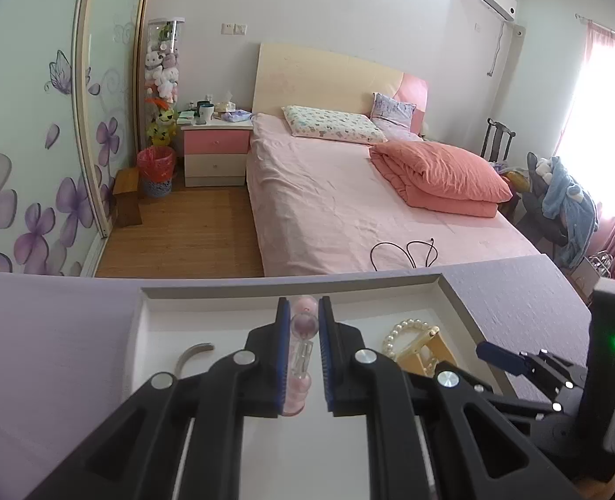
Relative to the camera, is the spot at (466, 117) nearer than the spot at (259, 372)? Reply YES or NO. NO
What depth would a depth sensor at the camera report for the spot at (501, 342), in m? 0.27
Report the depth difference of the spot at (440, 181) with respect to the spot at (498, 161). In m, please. -1.08
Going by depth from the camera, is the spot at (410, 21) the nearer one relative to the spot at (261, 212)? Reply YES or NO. NO
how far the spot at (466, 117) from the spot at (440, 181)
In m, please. 2.00
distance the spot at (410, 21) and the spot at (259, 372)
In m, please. 2.55
